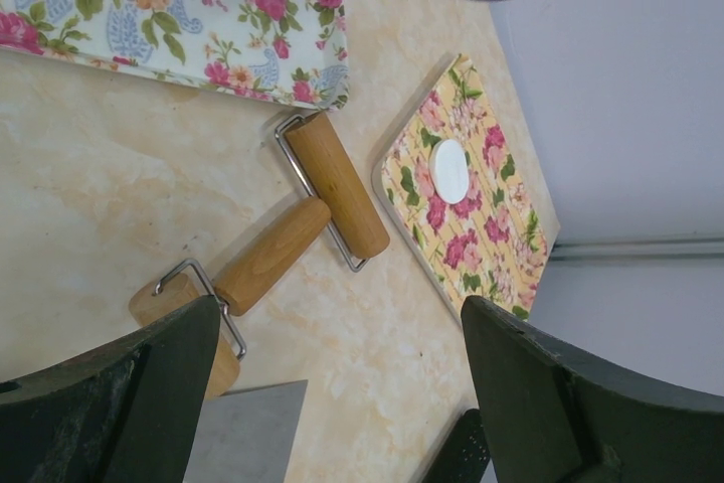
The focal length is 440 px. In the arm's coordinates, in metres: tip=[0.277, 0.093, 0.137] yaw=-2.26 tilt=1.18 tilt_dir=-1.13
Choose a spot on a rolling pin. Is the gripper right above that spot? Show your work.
Rolling pin: at (255, 271)
Spot straight below the gripper: (175, 301)
Offset right in the image ≈ 0.034 m
Offset up in the image ≈ 0.017 m
Image right, in the arm's axes = (cos(yaw), sin(yaw)) = (cos(-2.26), sin(-2.26)) = (-0.636, -0.772)
Image up, in the arm's axes = (-sin(yaw), cos(yaw)) = (0.772, -0.636)
Move = offset right × image right + offset up × image up = 0.034 × (-0.636, -0.772) + 0.017 × (0.772, -0.636) = (-0.008, -0.037) m
Goal = tip + move = (0.277, 0.093) + (-0.008, -0.037) = (0.269, 0.056) m
Distance to move = √((-0.008)² + (-0.037)²) = 0.038 m
Lined up (within 0.02 m)? 0.038 ≥ 0.02, so no
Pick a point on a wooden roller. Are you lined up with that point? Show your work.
Wooden roller: at (312, 138)
Spot straight below the gripper: (175, 301)
Offset right in the image ≈ 0.071 m
Offset up in the image ≈ 0.104 m
Image right, in the arm's axes = (cos(yaw), sin(yaw)) = (cos(-2.26), sin(-2.26)) = (-0.636, -0.772)
Image up, in the arm's axes = (-sin(yaw), cos(yaw)) = (0.772, -0.636)
Move = offset right × image right + offset up × image up = 0.071 × (-0.636, -0.772) + 0.104 × (0.772, -0.636) = (0.035, -0.121) m
Goal = tip + move = (0.277, 0.093) + (0.035, -0.121) = (0.312, -0.028) m
Distance to move = √(0.035² + (-0.121)²) = 0.126 m
Lined up (within 0.02 m)? 0.126 ≥ 0.02, so no
